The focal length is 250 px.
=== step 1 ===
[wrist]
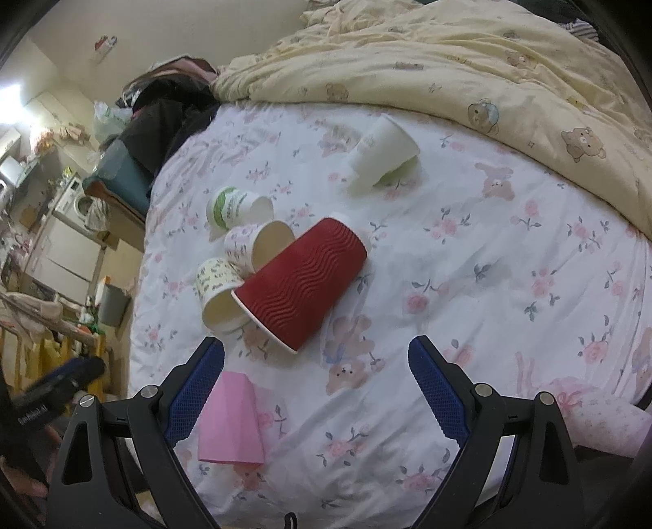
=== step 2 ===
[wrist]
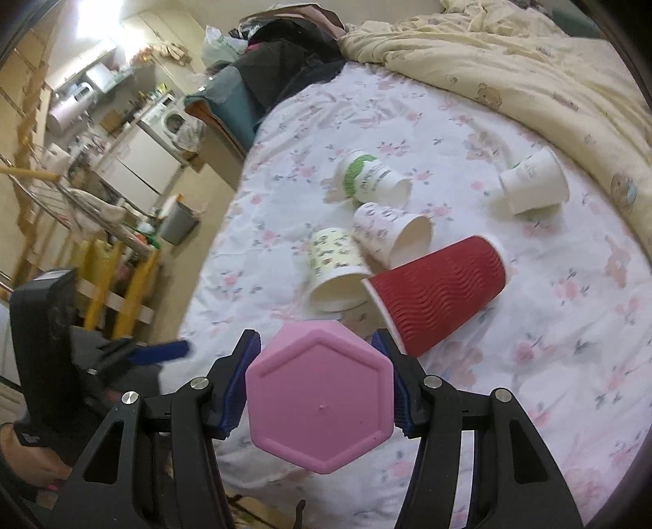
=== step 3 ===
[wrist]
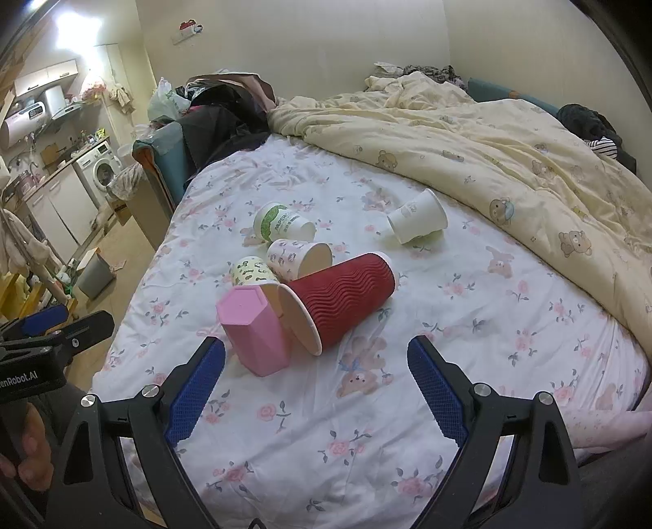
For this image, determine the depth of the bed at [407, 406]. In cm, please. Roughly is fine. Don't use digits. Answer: Twenty-one centimetres.
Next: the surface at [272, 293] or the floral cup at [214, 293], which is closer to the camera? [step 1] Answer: The surface at [272, 293].
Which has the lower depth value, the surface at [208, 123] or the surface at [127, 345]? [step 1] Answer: The surface at [208, 123].
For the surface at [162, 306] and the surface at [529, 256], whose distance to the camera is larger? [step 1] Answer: The surface at [162, 306].
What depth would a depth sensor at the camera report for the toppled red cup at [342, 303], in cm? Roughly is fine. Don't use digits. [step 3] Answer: Twenty-five centimetres.
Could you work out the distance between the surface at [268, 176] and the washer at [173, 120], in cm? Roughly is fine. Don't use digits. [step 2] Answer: Two hundred sixty-eight centimetres.
